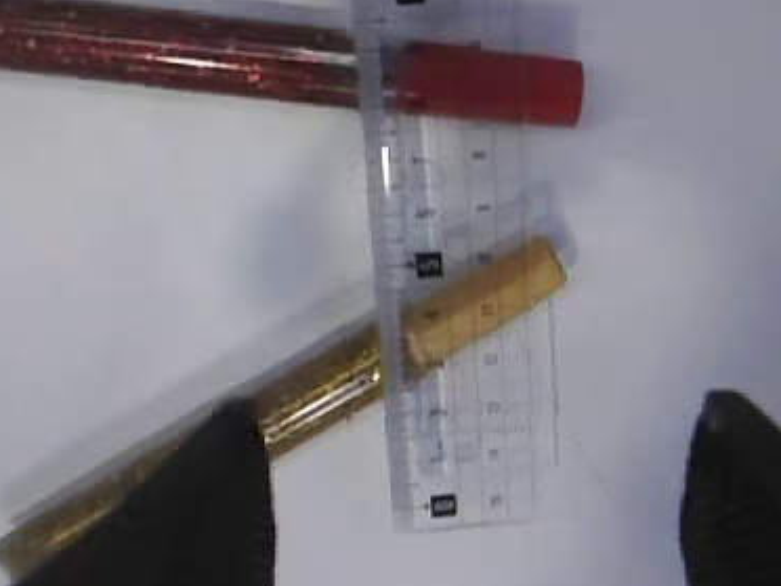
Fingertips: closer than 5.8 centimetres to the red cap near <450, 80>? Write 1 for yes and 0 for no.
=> 0
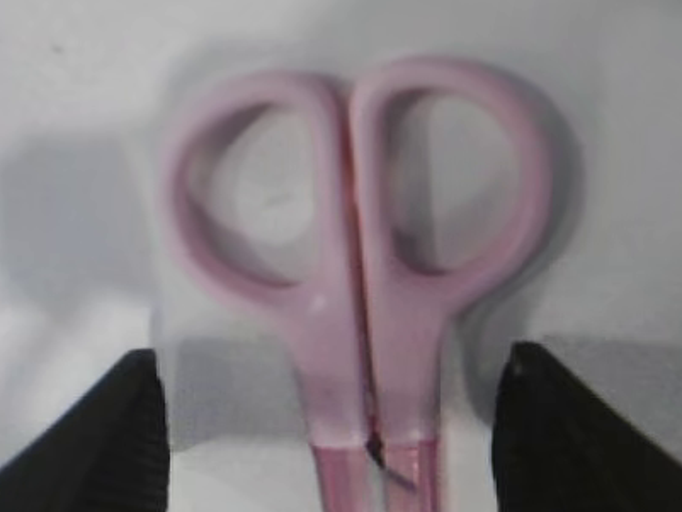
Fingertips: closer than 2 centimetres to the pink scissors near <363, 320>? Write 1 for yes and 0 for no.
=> 1
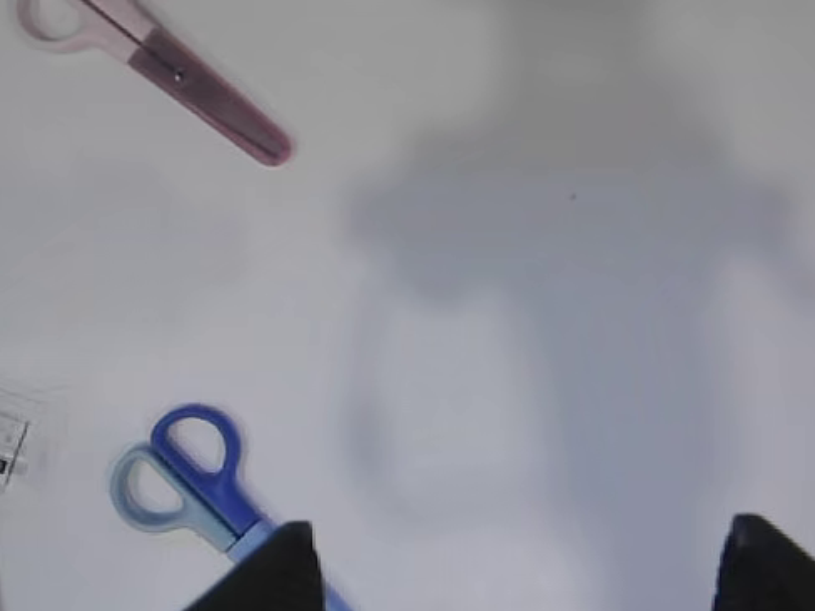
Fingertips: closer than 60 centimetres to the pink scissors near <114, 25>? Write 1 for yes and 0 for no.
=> 1
